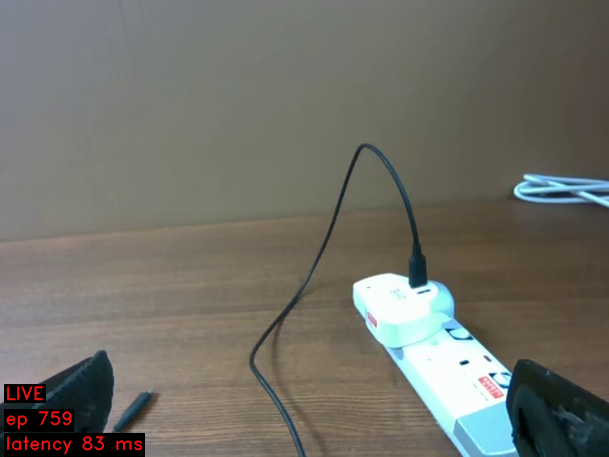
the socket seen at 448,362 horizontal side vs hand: right
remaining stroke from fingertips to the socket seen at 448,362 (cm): 16.4
